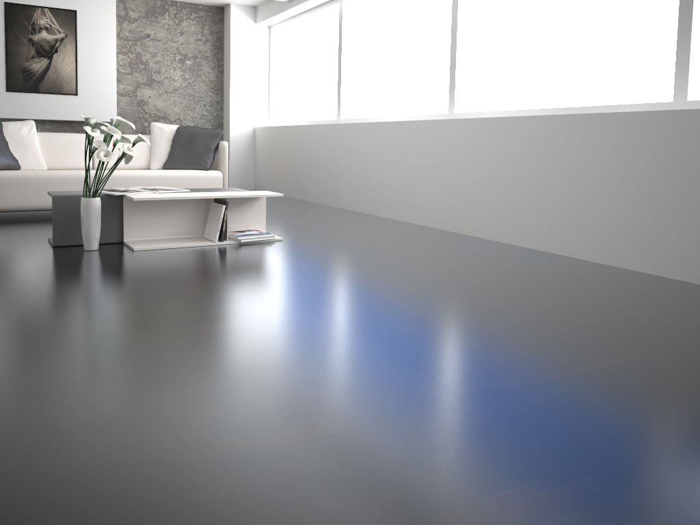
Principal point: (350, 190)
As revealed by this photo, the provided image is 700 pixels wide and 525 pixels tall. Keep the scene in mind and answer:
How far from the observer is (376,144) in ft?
18.4

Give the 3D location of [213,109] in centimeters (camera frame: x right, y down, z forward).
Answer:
(-188, -112, 832)

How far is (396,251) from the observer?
3.72 metres

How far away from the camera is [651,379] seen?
1.73m

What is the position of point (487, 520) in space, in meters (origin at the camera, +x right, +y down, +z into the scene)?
(0.24, 0.58, 1.06)

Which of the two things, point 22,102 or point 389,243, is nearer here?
point 389,243

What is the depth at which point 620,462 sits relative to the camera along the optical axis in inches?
50.0

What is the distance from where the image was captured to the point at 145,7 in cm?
778

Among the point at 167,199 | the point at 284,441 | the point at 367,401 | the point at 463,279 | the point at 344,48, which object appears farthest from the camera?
the point at 344,48

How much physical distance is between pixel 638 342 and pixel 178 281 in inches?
76.6

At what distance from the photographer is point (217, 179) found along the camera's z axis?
570 cm

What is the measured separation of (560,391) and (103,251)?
9.04ft

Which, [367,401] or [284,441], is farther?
[367,401]

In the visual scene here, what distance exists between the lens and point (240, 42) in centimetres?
815

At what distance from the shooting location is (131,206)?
380 cm

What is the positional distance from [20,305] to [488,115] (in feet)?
11.1

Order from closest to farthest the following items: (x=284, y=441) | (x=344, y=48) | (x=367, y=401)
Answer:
(x=284, y=441), (x=367, y=401), (x=344, y=48)

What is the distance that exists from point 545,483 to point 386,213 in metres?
4.30

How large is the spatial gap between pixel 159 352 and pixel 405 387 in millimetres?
778

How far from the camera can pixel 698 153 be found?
2988 mm

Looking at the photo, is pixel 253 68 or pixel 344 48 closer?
pixel 344 48

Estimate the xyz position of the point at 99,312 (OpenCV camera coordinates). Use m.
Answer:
(-0.95, 0.46, 2.28)

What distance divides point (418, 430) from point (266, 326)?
89 centimetres
